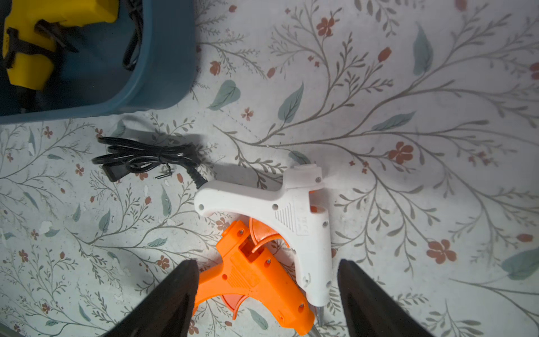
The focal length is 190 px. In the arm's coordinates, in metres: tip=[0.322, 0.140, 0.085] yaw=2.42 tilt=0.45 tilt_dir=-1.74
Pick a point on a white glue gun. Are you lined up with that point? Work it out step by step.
White glue gun: at (298, 220)
Where the gripper would land: (285, 228)
Gap right in the picture ≈ 0.010 m
Gap up in the picture ≈ 0.006 m
Picture right, in the arm's axes = (cos(yaw), sin(yaw)) = (cos(2.42), sin(2.42)) = (-0.751, 0.661)
Picture up, in the arm's axes = (-sin(yaw), cos(yaw)) = (-0.661, -0.751)
Move = gap right × picture right + gap up × picture up = 0.010 × (-0.751, 0.661) + 0.006 × (-0.661, -0.751) = (-0.011, 0.002) m
Target = tip + move = (0.322, 0.140) + (-0.011, 0.002) = (0.311, 0.142) m
Length of the move = √((-0.011)² + 0.002²) = 0.011 m
Lined up (within 0.02 m)? 0.011 < 0.02, so yes
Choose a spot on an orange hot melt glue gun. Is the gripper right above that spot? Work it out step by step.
Orange hot melt glue gun: at (249, 274)
Where the gripper would land: (285, 228)
Gap right in the picture ≈ -0.030 m
Gap up in the picture ≈ -0.042 m
Picture right, in the arm's axes = (cos(yaw), sin(yaw)) = (cos(2.42), sin(2.42)) = (-0.751, 0.661)
Picture up, in the arm's axes = (-sin(yaw), cos(yaw)) = (-0.661, -0.751)
Move = gap right × picture right + gap up × picture up = -0.030 × (-0.751, 0.661) + (-0.042) × (-0.661, -0.751) = (0.050, 0.012) m
Target = tip + move = (0.322, 0.140) + (0.050, 0.012) = (0.372, 0.152) m
Length of the move = √(0.050² + 0.012²) = 0.051 m
Lined up (within 0.02 m)? 0.051 ≥ 0.02, so no
